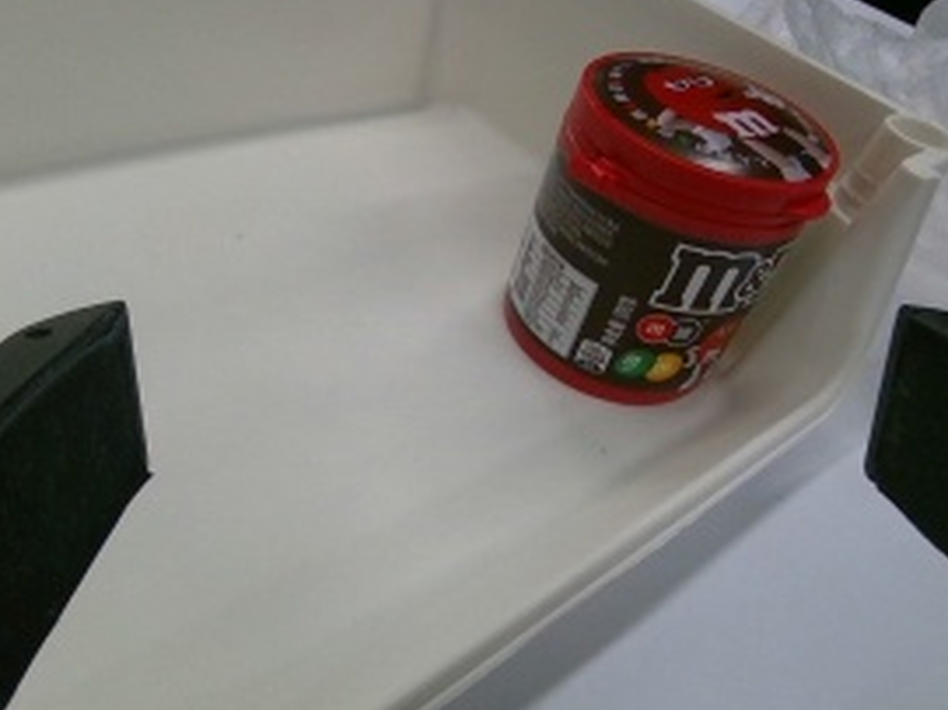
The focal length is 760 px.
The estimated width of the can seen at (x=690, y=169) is 2.4 inches.
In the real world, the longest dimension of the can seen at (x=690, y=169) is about 3.6 inches.
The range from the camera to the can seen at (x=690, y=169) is 6.4 inches.
